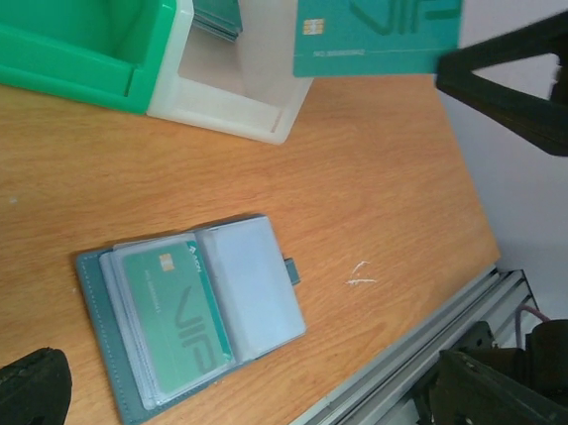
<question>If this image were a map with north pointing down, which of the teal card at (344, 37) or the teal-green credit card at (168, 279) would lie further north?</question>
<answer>The teal-green credit card</answer>
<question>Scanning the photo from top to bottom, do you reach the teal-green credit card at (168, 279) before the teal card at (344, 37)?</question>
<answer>No</answer>
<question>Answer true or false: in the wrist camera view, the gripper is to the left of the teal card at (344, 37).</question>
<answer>True</answer>
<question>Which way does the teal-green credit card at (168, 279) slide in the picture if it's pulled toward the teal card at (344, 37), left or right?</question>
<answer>Right</answer>
